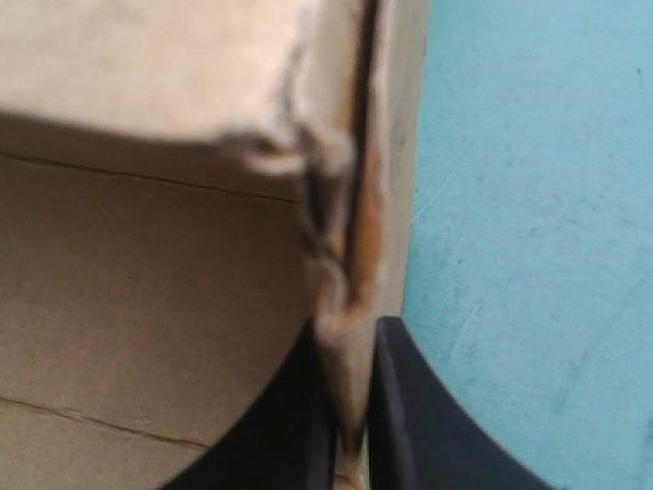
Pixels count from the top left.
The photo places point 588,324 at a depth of 23cm.
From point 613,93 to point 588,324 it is 10cm.
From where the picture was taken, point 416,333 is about 24cm away.
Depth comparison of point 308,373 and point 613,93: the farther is point 613,93.
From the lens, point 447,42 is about 27cm away.
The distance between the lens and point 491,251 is 24cm.
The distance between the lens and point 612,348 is 23cm.
